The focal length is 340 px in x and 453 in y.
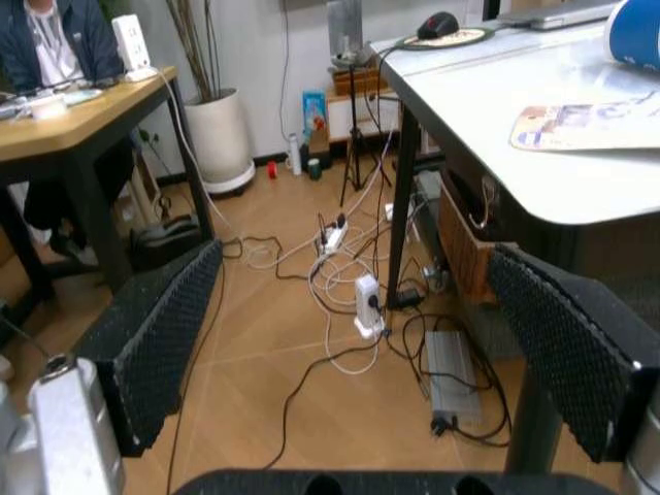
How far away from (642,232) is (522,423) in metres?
0.242

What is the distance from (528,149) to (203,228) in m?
1.580

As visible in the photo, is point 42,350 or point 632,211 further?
point 42,350

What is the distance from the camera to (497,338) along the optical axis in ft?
3.556

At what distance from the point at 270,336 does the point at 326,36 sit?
68.20 inches

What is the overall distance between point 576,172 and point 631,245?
0.051 m

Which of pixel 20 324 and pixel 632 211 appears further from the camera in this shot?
pixel 20 324

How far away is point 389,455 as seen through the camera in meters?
0.950

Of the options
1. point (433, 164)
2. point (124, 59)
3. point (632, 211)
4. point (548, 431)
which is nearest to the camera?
point (632, 211)

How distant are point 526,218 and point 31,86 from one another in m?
2.129

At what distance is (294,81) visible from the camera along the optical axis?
96.80 inches

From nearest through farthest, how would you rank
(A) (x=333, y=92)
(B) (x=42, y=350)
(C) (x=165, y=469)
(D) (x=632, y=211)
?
(D) (x=632, y=211) → (C) (x=165, y=469) → (B) (x=42, y=350) → (A) (x=333, y=92)

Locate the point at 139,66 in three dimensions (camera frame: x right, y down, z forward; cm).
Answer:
(-70.8, -50.6, 123.6)

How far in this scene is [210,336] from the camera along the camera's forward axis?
1.384 metres

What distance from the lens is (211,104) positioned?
2076 millimetres

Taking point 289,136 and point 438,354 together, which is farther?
point 289,136

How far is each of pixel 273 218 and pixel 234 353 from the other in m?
0.860

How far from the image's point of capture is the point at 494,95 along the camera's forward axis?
15.61 inches

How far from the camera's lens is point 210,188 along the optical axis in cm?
225.4

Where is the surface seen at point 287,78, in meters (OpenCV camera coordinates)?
(-0.310, -0.928, 2.449)

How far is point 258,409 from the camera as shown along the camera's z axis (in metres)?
1.110

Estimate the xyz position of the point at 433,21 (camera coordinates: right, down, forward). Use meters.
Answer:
(0.242, -0.394, 0.774)

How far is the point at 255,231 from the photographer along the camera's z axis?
1.961 m
